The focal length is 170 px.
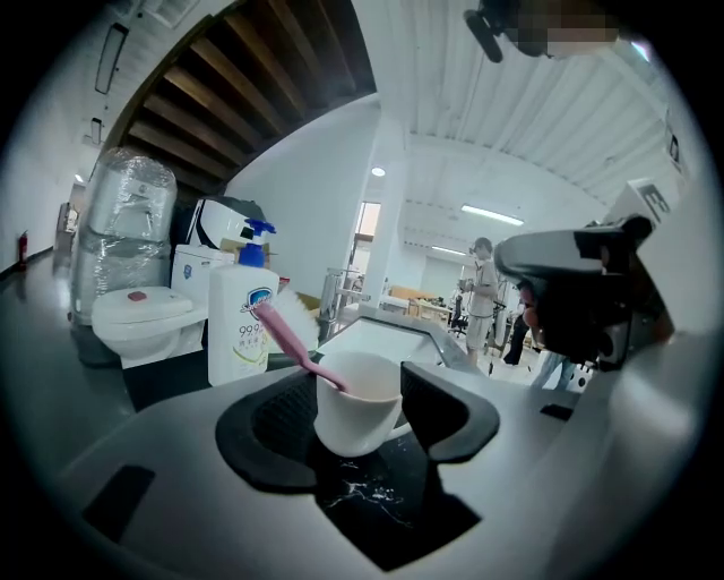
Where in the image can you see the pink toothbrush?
(290, 334)

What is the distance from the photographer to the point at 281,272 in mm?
1335

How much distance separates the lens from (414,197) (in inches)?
125.88

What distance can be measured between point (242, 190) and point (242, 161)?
31.7 cm

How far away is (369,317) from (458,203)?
132.32 inches

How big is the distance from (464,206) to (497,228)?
1684 mm

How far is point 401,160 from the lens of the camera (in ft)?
6.314

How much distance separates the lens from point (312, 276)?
1295 mm

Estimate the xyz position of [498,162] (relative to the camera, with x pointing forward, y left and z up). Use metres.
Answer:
(1.429, -1.633, 1.481)

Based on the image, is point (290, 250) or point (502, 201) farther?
point (502, 201)

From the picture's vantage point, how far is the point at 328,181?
1.273m

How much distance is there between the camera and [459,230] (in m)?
4.037

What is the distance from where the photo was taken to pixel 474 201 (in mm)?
2647

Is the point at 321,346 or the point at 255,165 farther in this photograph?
the point at 255,165

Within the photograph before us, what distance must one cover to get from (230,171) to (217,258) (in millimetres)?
1465

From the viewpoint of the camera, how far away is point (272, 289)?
7.79 inches

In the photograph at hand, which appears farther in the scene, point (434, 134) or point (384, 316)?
point (434, 134)

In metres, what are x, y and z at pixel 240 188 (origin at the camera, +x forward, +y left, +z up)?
(1.435, 1.273, 1.039)
